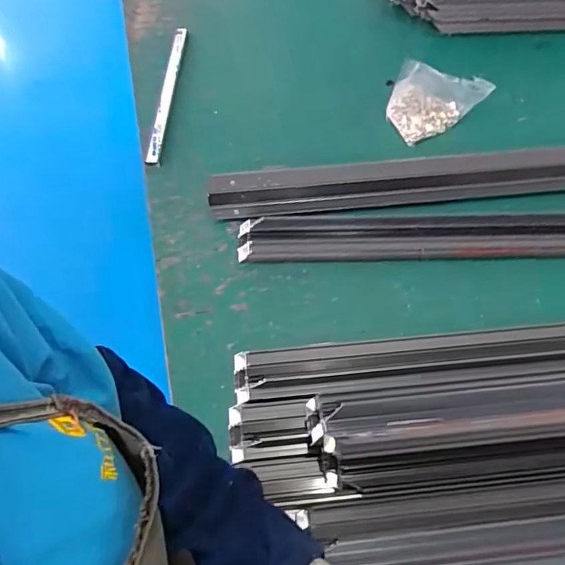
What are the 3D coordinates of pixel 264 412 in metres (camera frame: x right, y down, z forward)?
(-0.024, 0.179, 0.676)

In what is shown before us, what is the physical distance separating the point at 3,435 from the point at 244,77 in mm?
953

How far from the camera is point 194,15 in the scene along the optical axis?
1.133m

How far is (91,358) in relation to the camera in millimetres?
353

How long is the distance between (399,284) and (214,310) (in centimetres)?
30.2

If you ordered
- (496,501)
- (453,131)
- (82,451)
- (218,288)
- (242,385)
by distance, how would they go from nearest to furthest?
(82,451) → (496,501) → (242,385) → (218,288) → (453,131)

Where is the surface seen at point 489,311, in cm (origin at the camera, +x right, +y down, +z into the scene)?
(32.8, 4.6, 77.5)

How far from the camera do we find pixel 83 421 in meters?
0.303

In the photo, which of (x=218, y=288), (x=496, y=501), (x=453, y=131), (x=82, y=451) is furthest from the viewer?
(x=453, y=131)

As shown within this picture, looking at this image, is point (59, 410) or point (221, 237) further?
point (221, 237)

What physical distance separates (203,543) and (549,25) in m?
1.268

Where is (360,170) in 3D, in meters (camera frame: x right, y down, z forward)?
(0.133, -0.190, 0.831)

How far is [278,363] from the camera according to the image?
0.710 metres

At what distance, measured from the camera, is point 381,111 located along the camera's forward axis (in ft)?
3.210

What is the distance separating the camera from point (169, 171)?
928 millimetres

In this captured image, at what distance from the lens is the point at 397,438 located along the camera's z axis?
59.4 cm

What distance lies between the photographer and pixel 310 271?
80.5cm

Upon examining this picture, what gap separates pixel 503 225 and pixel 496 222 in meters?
0.013

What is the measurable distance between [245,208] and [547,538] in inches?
24.78

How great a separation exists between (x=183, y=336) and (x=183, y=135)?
17.35 inches

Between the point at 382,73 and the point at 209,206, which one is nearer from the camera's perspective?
the point at 209,206

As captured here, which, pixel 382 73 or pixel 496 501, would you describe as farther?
pixel 382 73

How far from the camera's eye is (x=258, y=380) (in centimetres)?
69.0
